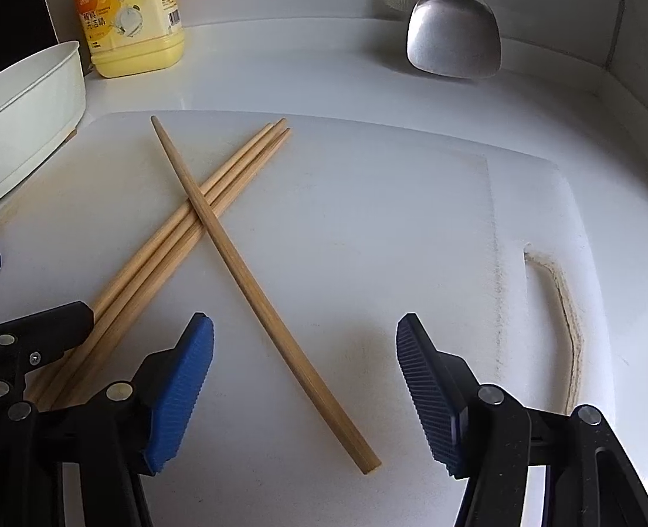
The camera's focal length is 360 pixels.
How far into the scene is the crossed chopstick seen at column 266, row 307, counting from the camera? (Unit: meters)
0.141
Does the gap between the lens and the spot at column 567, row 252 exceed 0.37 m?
no
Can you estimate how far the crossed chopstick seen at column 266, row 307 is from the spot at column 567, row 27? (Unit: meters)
0.456
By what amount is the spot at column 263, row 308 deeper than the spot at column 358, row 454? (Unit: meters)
0.034
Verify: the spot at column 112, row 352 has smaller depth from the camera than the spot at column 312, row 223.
yes
